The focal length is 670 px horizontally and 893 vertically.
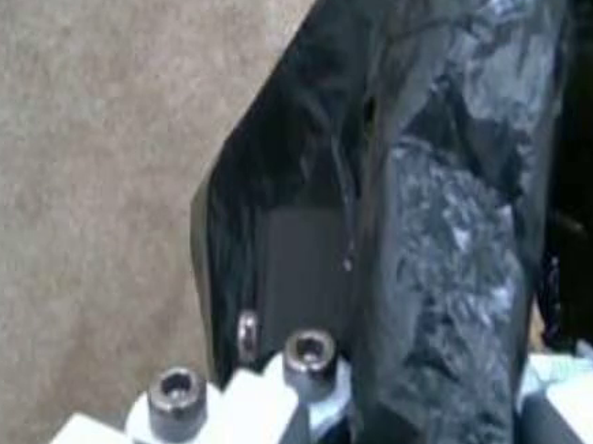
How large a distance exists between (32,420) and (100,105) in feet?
0.825

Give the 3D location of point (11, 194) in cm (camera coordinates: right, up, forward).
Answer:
(-26.8, 2.0, 62.9)

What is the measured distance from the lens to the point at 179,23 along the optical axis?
76.0 cm

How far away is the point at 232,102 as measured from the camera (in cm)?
73.3

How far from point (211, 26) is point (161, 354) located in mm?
307

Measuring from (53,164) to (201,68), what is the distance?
0.182 m

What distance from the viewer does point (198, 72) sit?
741mm

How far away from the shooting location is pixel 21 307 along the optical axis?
0.594 meters

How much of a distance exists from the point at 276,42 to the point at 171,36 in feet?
0.398

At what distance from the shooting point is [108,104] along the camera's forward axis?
0.694m

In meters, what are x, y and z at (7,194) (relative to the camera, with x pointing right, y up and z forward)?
(-0.272, 0.020, 0.629)

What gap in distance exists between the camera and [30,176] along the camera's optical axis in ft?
2.100

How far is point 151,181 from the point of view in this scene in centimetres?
67.5

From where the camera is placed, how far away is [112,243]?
2.095 feet

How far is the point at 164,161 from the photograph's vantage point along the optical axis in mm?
687

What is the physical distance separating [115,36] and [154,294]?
0.771 feet

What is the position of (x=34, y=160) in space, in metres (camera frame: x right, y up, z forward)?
(-0.254, 0.046, 0.649)
